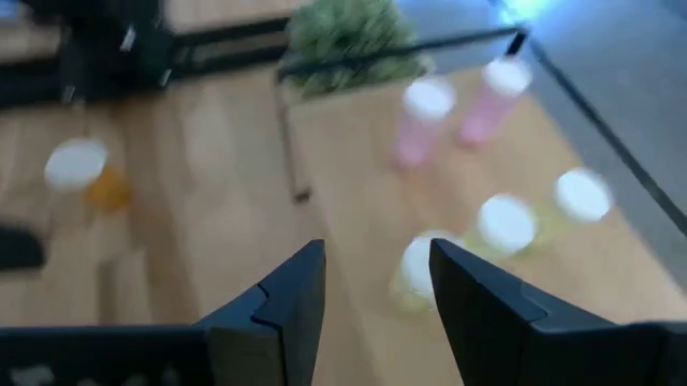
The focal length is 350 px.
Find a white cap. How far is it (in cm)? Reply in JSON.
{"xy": [583, 192], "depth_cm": 16.9}
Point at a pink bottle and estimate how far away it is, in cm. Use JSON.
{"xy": [427, 95], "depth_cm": 19.2}
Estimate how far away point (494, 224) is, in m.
0.16
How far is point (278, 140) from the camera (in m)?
0.42
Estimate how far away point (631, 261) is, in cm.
22.0
